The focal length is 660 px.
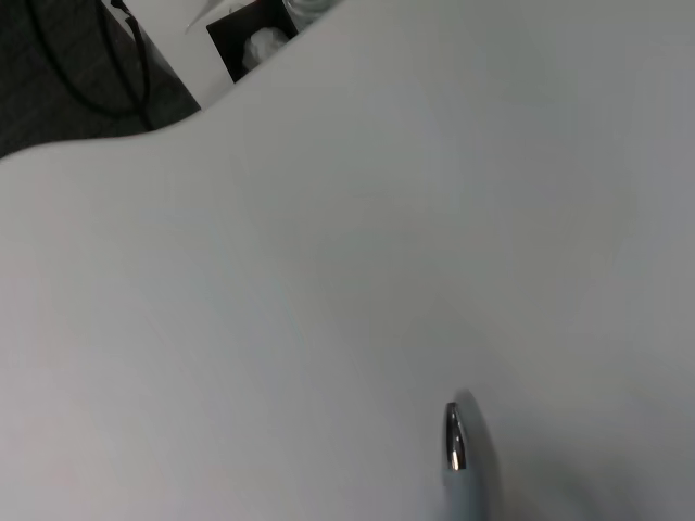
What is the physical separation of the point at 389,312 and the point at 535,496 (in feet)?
0.212

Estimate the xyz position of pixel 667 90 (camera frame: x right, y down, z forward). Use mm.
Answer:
(84, -46, 178)

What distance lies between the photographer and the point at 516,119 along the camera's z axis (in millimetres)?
181

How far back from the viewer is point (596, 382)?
0.593ft

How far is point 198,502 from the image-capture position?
0.187 m

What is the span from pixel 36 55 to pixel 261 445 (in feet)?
3.179

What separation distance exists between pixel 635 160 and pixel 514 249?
4.0 cm

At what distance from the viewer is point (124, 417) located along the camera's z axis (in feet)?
0.615

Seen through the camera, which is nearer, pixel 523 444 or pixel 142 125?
pixel 523 444

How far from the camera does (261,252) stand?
185mm

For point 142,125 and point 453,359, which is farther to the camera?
point 142,125

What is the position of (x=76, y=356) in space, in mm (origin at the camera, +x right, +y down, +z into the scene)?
(-79, 27, 188)

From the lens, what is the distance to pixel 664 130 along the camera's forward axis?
17.9cm

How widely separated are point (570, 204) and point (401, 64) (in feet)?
0.198

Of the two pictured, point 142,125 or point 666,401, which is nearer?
point 666,401

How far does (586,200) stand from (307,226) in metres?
0.077

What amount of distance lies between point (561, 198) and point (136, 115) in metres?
0.891

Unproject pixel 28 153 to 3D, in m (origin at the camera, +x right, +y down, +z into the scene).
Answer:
(-0.092, -0.031, 0.188)

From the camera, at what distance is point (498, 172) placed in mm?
181

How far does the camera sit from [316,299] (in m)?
0.184

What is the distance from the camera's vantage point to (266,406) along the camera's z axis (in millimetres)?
185
